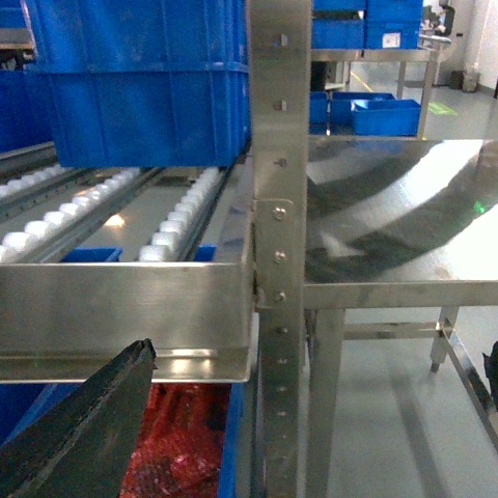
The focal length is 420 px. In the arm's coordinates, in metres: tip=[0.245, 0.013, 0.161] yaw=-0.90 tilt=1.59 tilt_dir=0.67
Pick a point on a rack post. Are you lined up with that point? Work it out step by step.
Rack post: at (282, 260)
Going straight down, the gripper lands: below the image
Gap right in the image ≈ -0.012 m
Gap up in the image ≈ 0.288 m
Image right, in the arm's axes = (cos(yaw), sin(yaw)) = (cos(-0.90), sin(-0.90)) = (0.622, -0.783)
Image up, in the arm's axes = (-sin(yaw), cos(yaw)) = (0.783, 0.622)
Move = gap right × image right + gap up × image up = -0.012 × (0.622, -0.783) + 0.288 × (0.783, 0.622) = (0.218, 0.189) m
Goal = tip + move = (0.245, 0.013) + (0.218, 0.189) = (0.463, 0.202) m
Length of the move = √(0.218² + 0.189²) = 0.289 m
Lined up (within 0.02 m)? 0.289 ≥ 0.02, so no
